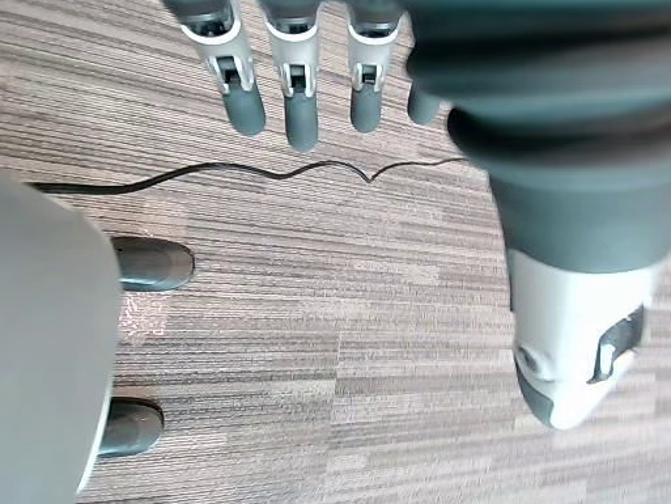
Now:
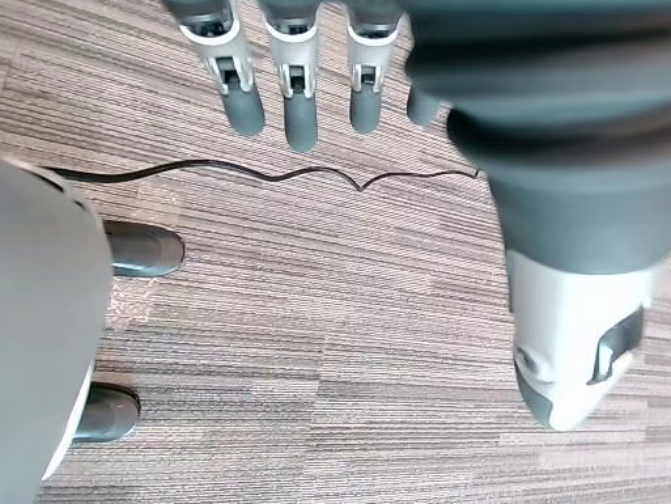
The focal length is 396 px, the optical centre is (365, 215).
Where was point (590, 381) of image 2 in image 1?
on the gripper
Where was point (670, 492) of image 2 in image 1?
out of view
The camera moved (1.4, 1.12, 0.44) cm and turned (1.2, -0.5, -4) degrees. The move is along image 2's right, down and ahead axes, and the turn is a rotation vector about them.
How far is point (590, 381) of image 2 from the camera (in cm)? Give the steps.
Match in image 1: it moves with the camera, so can't triangulate
Estimated depth ≈ 12.5 cm
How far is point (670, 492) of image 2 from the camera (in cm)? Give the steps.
Match in image 1: out of view, so can't triangulate
Estimated depth ≈ 97.8 cm
